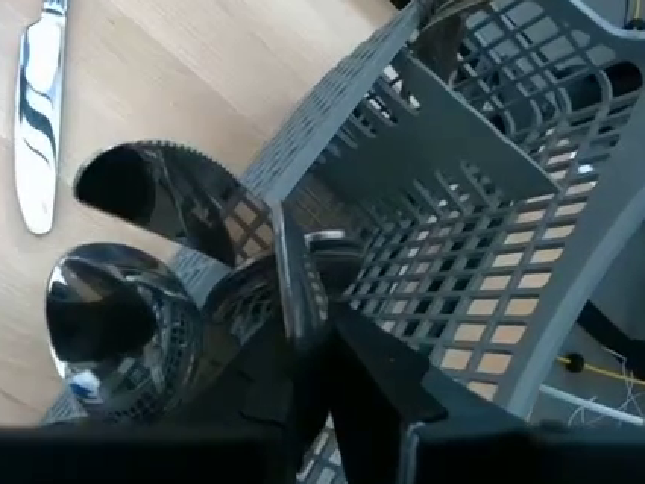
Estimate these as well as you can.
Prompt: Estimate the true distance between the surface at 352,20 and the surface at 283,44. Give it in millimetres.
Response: 59 mm

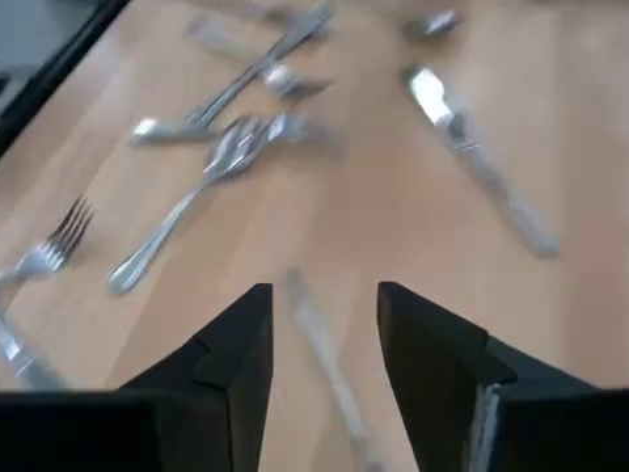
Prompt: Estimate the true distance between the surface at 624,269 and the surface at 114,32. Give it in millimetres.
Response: 519 mm

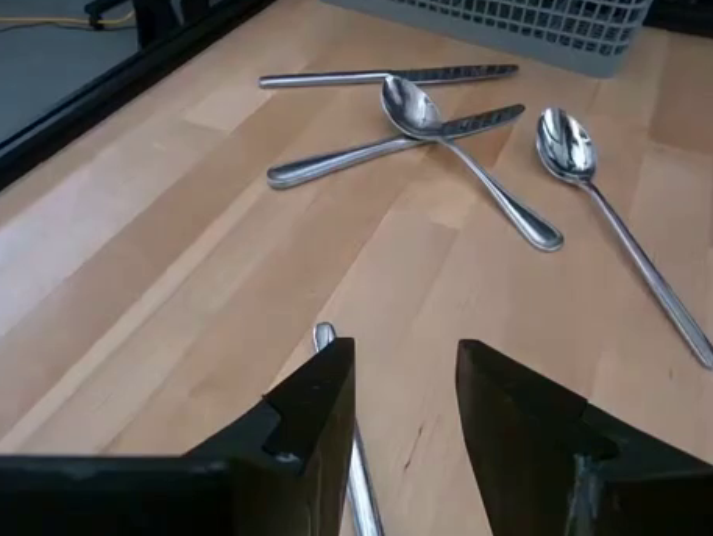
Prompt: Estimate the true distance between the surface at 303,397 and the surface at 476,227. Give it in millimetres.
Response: 259 mm

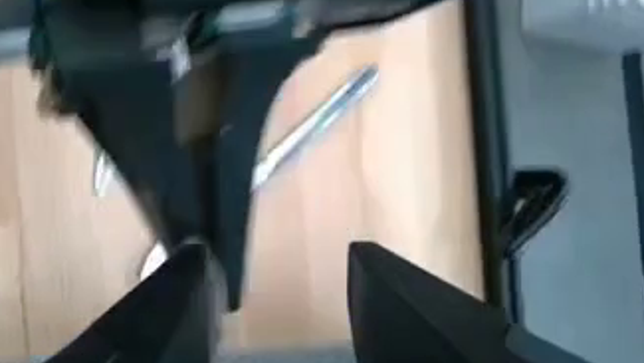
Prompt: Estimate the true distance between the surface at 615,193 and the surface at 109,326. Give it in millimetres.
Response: 1909 mm

